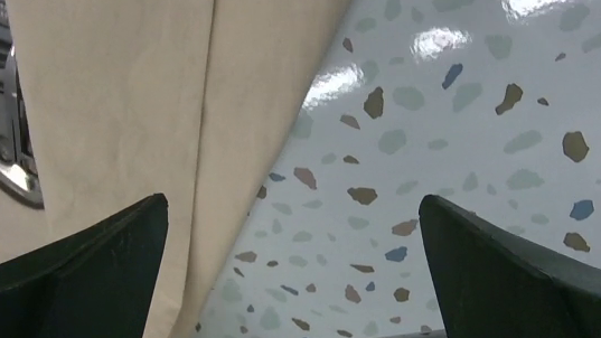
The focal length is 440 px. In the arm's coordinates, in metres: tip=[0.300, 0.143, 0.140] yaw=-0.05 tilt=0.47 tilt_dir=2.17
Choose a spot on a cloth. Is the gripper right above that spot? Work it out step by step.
Cloth: at (178, 6)
Going straight down, the gripper lands at: (359, 81)
Error right in the image ≈ -0.109 m
Error up in the image ≈ 0.038 m
Image right, in the arm's axes = (cos(yaw), sin(yaw)) = (cos(-0.05), sin(-0.05)) = (0.999, -0.050)
Image up, in the arm's axes = (-sin(yaw), cos(yaw)) = (0.050, 0.999)
Move = error right × image right + error up × image up = -0.109 × (0.999, -0.050) + 0.038 × (0.050, 0.999) = (-0.107, 0.043) m
Target = tip + move = (0.300, 0.143) + (-0.107, 0.043) = (0.193, 0.186) m
Distance to move = √((-0.107)² + 0.043²) = 0.115 m
Lined up (within 0.02 m)? 0.115 ≥ 0.02, so no
